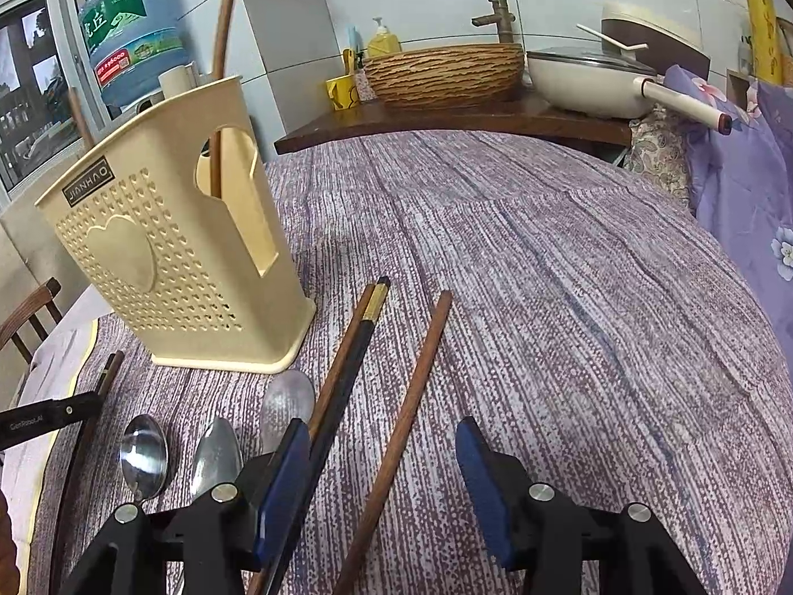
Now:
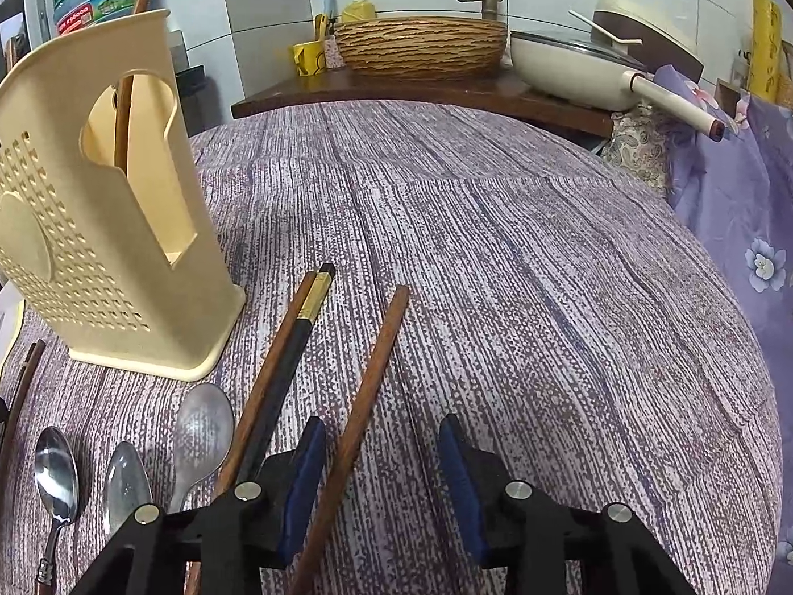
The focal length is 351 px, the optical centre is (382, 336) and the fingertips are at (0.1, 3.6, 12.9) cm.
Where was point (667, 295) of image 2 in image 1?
[675, 283]
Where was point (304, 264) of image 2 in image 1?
[364, 279]
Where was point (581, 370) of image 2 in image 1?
[595, 347]
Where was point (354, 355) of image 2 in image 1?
[410, 346]
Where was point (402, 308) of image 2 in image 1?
[446, 308]
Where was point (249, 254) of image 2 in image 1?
[315, 273]
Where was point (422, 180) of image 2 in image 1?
[457, 204]
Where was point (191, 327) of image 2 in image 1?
[276, 328]
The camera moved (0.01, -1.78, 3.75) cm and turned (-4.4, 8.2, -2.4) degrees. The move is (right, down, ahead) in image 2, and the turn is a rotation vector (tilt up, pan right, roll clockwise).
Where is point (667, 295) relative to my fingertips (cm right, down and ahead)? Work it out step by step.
Same point in image 1: (675, 283)
Lens distortion: too large to triangulate
Estimated depth: about 16.3 cm
Right of the camera: about 17.7 cm
Down from the camera: about -2.5 cm
From the fingertips = (right, down, depth) - fingertips = (17.7, -2.5, 16.3) - (0.1, 3.6, 12.9) = (17.6, -6.1, 3.4) cm
If I closed now, would that point be between the fingertips? no
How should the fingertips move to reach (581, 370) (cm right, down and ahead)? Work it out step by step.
Same point in image 1: (595, 347)
Lens distortion: too large to triangulate
Estimated depth: about 13.7 cm
Right of the camera: about 8.9 cm
Down from the camera: about 1.5 cm
From the fingertips = (right, down, depth) - fingertips = (8.9, 1.5, 13.7) - (0.1, 3.6, 12.9) = (8.8, -2.1, 0.8) cm
If I closed now, would that point be between the fingertips? no
